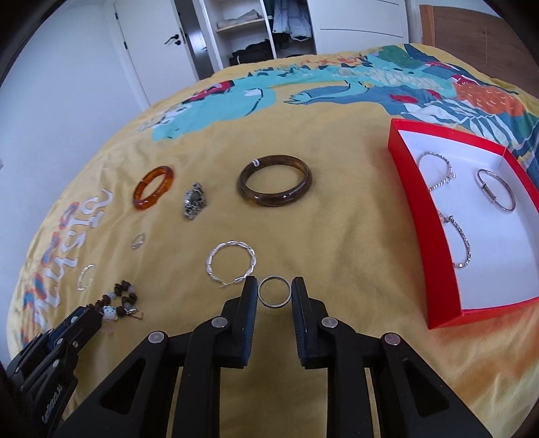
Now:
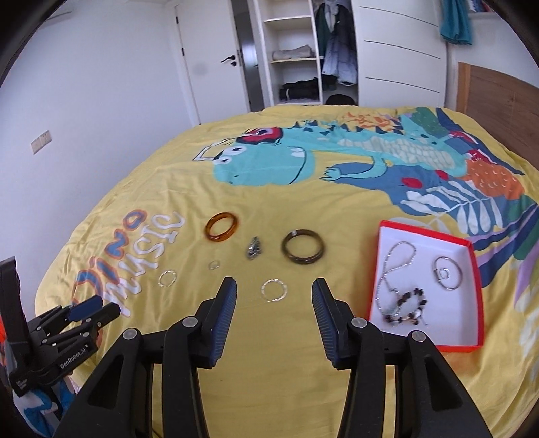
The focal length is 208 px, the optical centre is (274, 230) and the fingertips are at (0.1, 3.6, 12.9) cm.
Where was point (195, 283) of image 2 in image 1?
[112, 276]
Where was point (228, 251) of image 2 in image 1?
[158, 216]
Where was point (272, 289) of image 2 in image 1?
[227, 260]
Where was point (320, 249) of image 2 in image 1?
[304, 177]
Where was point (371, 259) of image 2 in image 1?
[395, 177]
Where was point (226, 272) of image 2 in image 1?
[152, 247]
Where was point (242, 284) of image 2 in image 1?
[174, 263]
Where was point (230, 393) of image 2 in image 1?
out of view
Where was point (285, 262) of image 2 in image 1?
[246, 209]
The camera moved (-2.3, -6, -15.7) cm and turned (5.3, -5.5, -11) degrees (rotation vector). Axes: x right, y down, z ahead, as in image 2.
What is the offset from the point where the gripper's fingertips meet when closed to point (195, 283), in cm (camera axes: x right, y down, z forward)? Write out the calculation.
Match in image 1: (112, 276)
Lens distortion: too large to triangulate
Depth ≈ 33.5 cm
Right of the camera ≈ -13.7 cm
Down from the camera ≈ 9.3 cm
Offset = (right, down, depth) - fingertips = (-13.7, 9.3, 33.5) - (0.1, 3.6, 12.9) = (-13.8, 5.7, 20.6) cm
Between the fingers? no
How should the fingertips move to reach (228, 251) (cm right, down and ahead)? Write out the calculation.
Match in image 1: (158, 216)
Lens distortion: too large to triangulate
Depth ≈ 38.2 cm
Right of the camera ≈ -8.5 cm
Down from the camera ≈ 4.1 cm
Offset = (right, down, depth) - fingertips = (-8.5, 4.1, 38.2) - (0.1, 3.6, 12.9) = (-8.6, 0.5, 25.3) cm
Between the fingers? no
